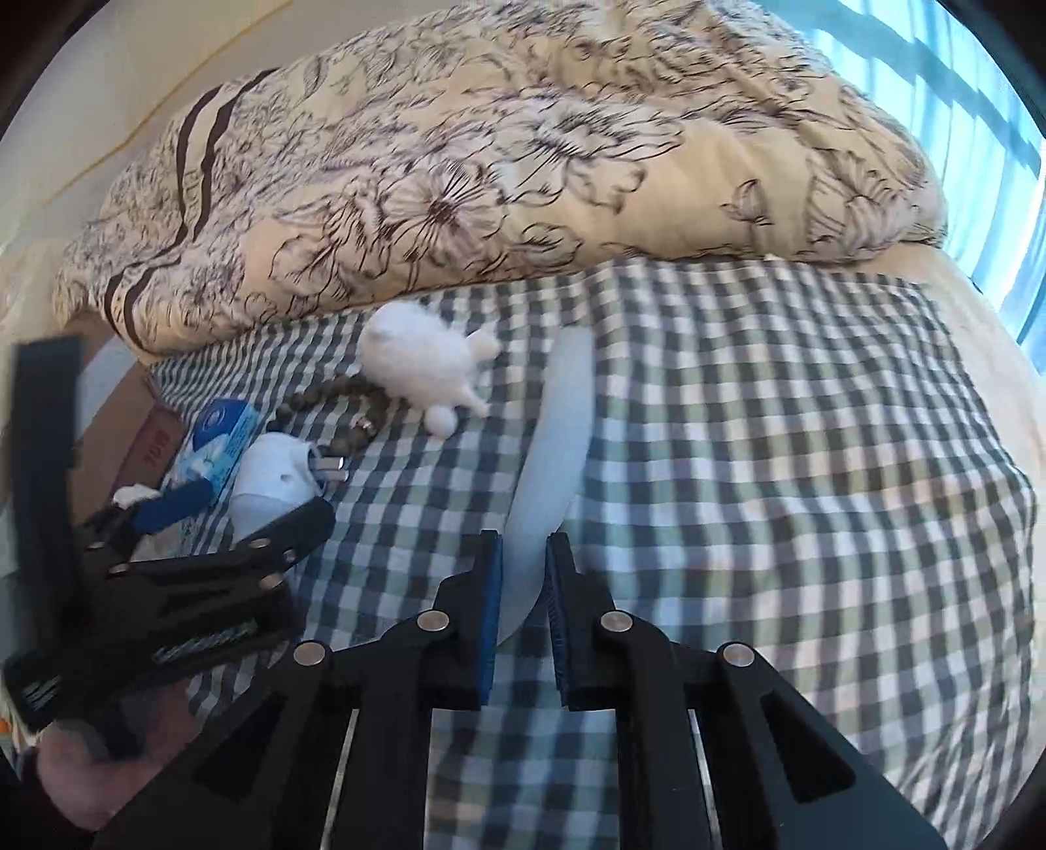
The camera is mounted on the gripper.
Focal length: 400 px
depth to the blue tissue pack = 21.3 cm
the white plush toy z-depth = 18.6 cm
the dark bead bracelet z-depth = 20.9 cm
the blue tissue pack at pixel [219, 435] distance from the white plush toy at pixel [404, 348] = 15.1 cm
